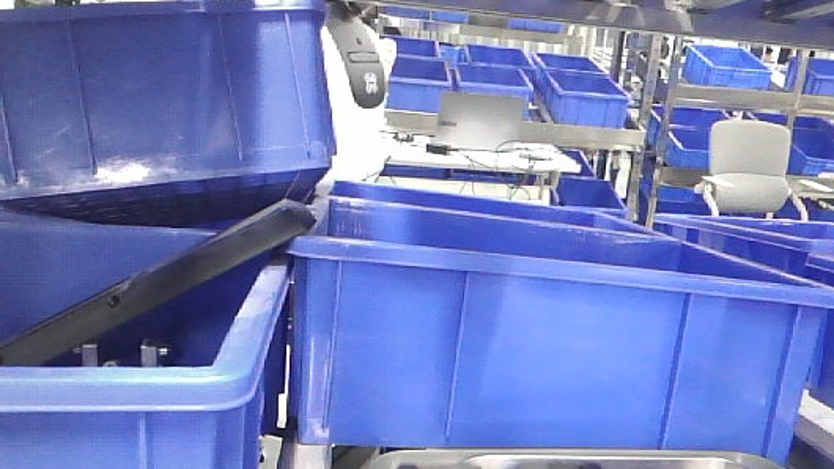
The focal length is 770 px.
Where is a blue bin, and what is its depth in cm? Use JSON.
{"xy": [498, 312], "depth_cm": 64.4}
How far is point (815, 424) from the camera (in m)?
0.750
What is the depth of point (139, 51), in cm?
79.4
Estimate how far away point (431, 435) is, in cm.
66.1
